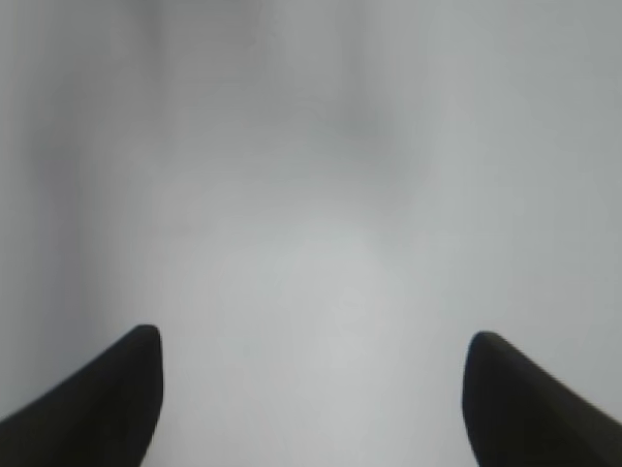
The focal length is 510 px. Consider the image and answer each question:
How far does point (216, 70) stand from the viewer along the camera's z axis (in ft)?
0.68

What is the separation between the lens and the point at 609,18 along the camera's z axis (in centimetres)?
20.8

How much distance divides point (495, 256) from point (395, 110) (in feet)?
0.26

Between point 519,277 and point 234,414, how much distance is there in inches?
5.83

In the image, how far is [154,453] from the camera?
251mm

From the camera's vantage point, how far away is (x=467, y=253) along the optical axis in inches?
9.04

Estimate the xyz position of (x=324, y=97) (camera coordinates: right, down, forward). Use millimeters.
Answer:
(6, -57, 211)

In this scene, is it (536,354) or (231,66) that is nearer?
(231,66)

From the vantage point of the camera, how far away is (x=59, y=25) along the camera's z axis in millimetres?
202

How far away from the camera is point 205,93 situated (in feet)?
0.69

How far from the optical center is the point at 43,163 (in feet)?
0.70

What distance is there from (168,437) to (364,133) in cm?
17.1

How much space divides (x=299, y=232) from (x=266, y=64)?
2.86 inches

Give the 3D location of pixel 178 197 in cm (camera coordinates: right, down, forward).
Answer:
(-5.7, -1.5, 22.0)

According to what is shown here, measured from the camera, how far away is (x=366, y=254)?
0.23 meters

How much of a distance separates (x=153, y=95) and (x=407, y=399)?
0.591 feet

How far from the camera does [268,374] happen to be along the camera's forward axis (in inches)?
9.52

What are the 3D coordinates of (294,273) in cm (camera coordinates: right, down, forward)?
(-0.7, 1.8, 23.0)

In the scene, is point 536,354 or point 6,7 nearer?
point 6,7

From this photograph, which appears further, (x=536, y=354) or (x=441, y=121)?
(x=536, y=354)

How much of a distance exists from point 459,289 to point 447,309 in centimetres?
1.1
